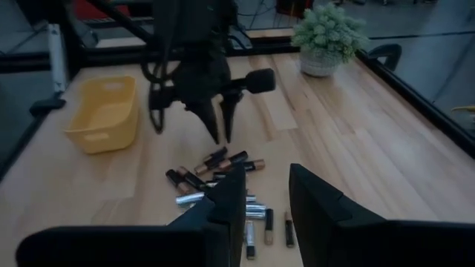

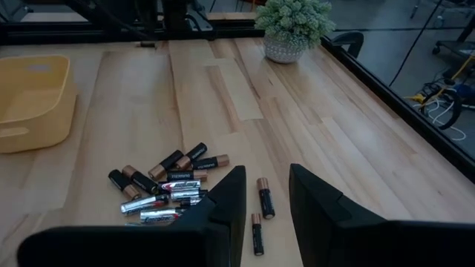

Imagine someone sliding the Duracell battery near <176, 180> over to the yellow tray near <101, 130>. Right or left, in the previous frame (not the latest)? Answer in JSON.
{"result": "left"}
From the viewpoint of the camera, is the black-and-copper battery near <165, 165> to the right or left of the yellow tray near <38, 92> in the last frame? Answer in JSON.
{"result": "right"}
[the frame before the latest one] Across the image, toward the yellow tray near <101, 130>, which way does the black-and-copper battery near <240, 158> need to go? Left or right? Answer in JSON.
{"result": "left"}
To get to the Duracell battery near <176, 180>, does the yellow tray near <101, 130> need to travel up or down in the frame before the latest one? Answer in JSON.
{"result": "down"}
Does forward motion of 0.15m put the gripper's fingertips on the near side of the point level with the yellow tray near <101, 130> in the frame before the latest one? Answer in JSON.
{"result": true}
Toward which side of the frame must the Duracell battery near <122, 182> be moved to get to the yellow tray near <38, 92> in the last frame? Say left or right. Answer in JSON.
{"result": "left"}
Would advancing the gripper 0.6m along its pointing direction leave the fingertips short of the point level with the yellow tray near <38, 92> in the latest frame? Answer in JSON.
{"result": false}
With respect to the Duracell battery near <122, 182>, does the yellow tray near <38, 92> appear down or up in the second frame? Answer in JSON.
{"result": "up"}
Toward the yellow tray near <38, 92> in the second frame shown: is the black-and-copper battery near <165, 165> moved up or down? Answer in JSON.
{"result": "up"}
